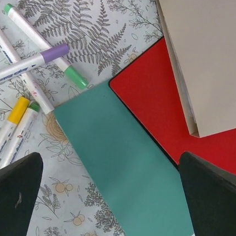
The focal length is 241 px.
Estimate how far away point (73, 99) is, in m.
0.288
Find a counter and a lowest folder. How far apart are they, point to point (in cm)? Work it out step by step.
Counter: pixel (96, 25), depth ≈ 29.9 cm
Lowest folder: pixel (124, 164), depth ≈ 30.4 cm
Offset across the image ≈ 17.7 cm
Depth offset = 30.4 − 29.9 = 0.5 cm
Straight-line distance = √(offset across the image² + depth offset²) = √(17.7² + 0.5²) = 17.7 cm
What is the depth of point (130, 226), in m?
0.302
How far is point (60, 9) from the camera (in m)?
0.285
